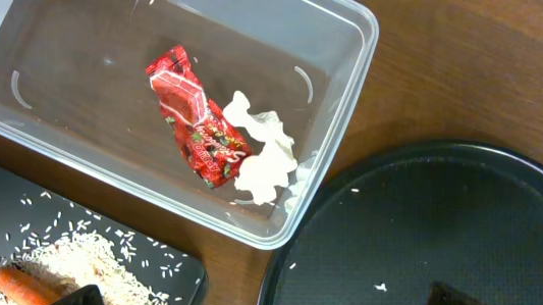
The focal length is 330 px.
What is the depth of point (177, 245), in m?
0.316
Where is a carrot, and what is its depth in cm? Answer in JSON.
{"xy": [28, 292], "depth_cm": 28.9}
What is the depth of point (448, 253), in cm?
32.4
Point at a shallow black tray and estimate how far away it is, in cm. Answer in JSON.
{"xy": [460, 215], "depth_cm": 32.6}
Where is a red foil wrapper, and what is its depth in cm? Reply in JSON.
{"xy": [213, 147], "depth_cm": 31.2}
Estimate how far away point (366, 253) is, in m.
0.321
